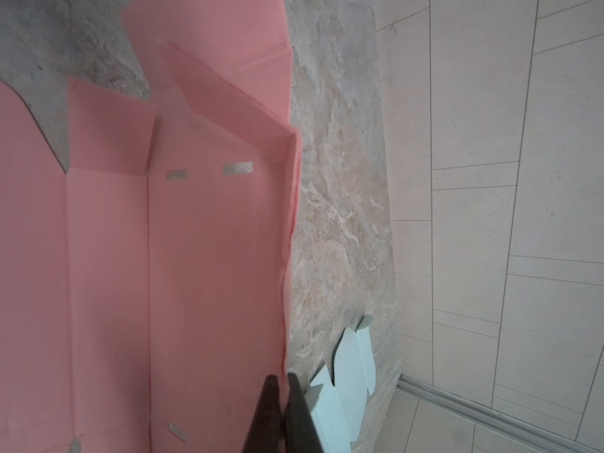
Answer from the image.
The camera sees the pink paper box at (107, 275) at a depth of 13.5cm.
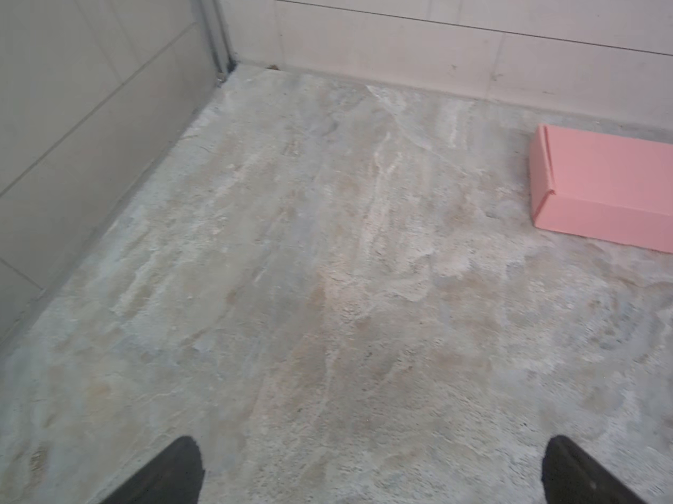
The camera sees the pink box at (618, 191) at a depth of 31.3cm.
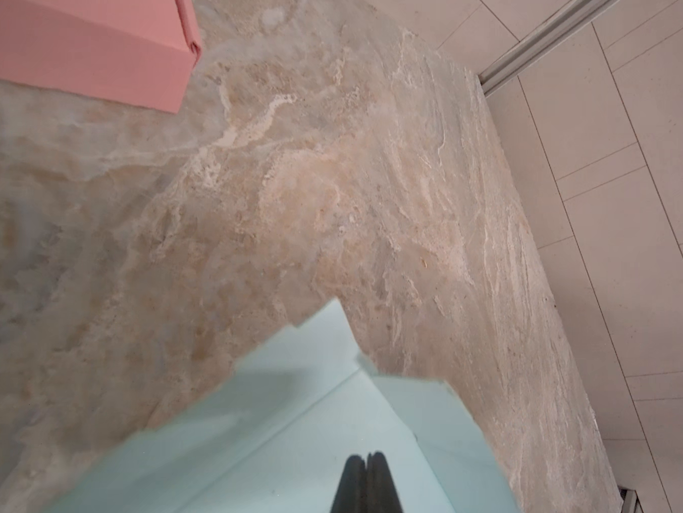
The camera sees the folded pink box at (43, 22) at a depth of 15.4cm.
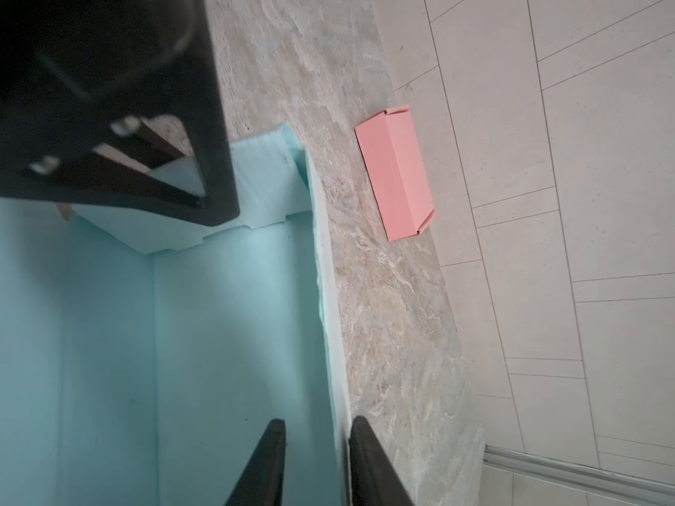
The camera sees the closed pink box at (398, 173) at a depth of 37.7cm.
